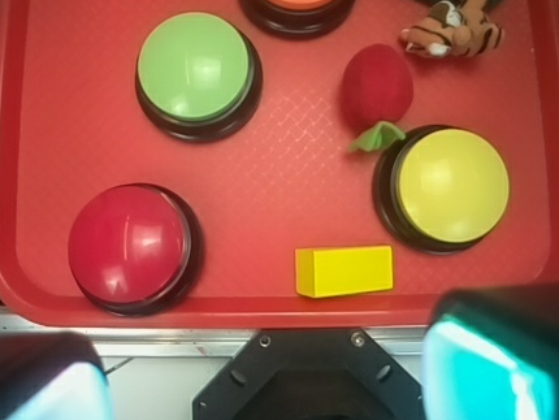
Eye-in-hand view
Query: Determine the physical width of the red button seen at 128,239. Use a full sentence.
Result: A grasp on the red button seen at 128,239 requires a jaw opening of about 2.8 in.
Query: What's the distance from my viewpoint to the red button seen at 128,239? Use a full sentence.
Result: The red button seen at 128,239 has a depth from the camera of 9.8 in.
